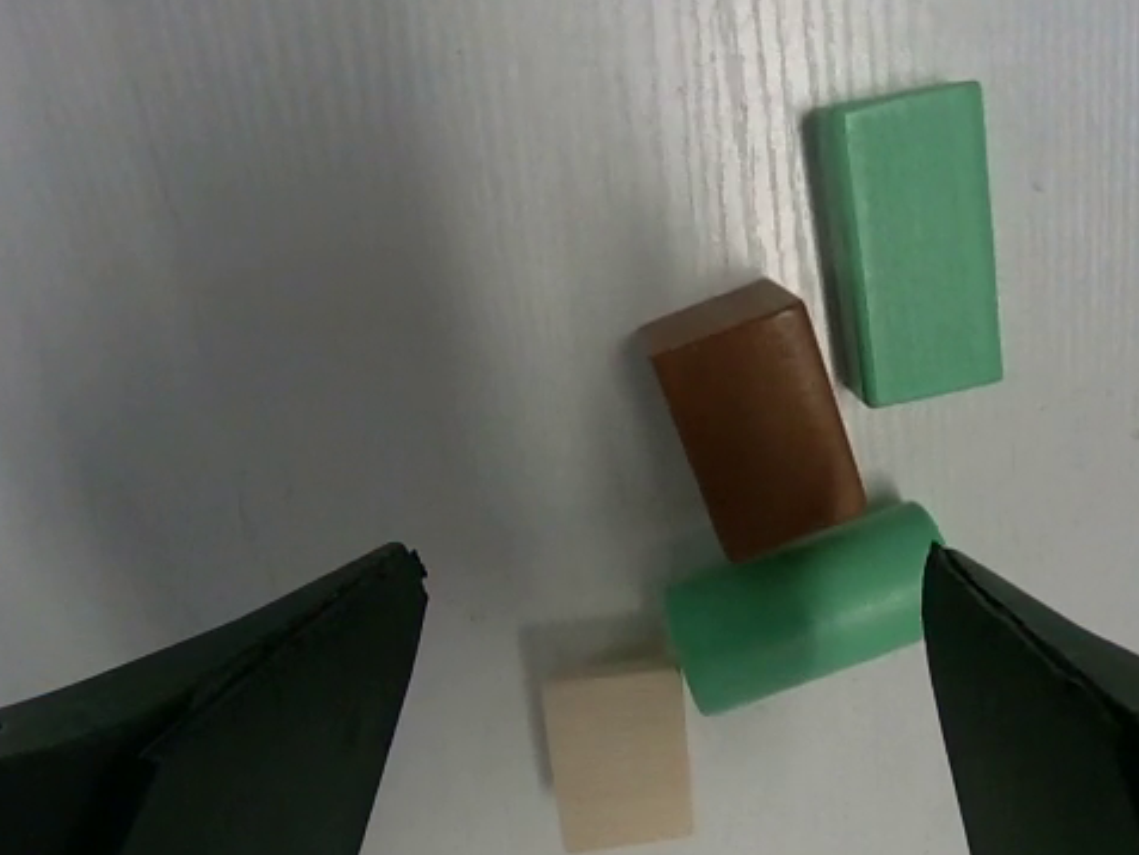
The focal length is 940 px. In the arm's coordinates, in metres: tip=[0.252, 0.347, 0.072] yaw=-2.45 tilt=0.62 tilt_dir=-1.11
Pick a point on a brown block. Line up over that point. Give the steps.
Brown block: pixel (758, 416)
Spot straight below the gripper: (638, 466)
Error right in the image ≈ 0.020 m
Error up in the image ≈ 0.017 m
Image right, in the arm's axes = (cos(yaw), sin(yaw)) = (cos(-2.45), sin(-2.45)) = (-0.770, -0.638)
Image up, in the arm's axes = (-sin(yaw), cos(yaw)) = (0.638, -0.770)
Move = error right × image right + error up × image up = 0.020 × (-0.770, -0.638) + 0.017 × (0.638, -0.770) = (-0.005, -0.026) m
Goal = tip + move = (0.252, 0.347) + (-0.005, -0.026) = (0.247, 0.321) m
Distance to move = √((-0.005)² + (-0.026)²) = 0.026 m
Lined up already (within 0.02 m)? 0.026 ≥ 0.02, so no
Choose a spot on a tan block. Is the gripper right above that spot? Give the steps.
Tan block: pixel (617, 758)
Spot straight below the gripper: (638, 466)
Error right in the image ≈ -0.007 m
Error up in the image ≈ -0.060 m
Image right, in the arm's axes = (cos(yaw), sin(yaw)) = (cos(-2.45), sin(-2.45)) = (-0.770, -0.638)
Image up, in the arm's axes = (-sin(yaw), cos(yaw)) = (0.638, -0.770)
Move = error right × image right + error up × image up = -0.007 × (-0.770, -0.638) + (-0.060) × (0.638, -0.770) = (-0.033, 0.051) m
Goal = tip + move = (0.252, 0.347) + (-0.033, 0.051) = (0.219, 0.398) m
Distance to move = √((-0.033)² + 0.051²) = 0.061 m
Lined up (within 0.02 m)? 0.061 ≥ 0.02, so no
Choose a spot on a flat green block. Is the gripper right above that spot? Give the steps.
Flat green block: pixel (901, 240)
Spot straight below the gripper: (638, 466)
Error right in the image ≈ 0.049 m
Error up in the image ≈ 0.049 m
Image right, in the arm's axes = (cos(yaw), sin(yaw)) = (cos(-2.45), sin(-2.45)) = (-0.770, -0.638)
Image up, in the arm's axes = (-sin(yaw), cos(yaw)) = (0.638, -0.770)
Move = error right × image right + error up × image up = 0.049 × (-0.770, -0.638) + 0.049 × (0.638, -0.770) = (-0.006, -0.069) m
Goal = tip + move = (0.252, 0.347) + (-0.006, -0.069) = (0.246, 0.278) m
Distance to move = √((-0.006)² + (-0.069)²) = 0.069 m
Lined up (within 0.02 m)? 0.069 ≥ 0.02, so no
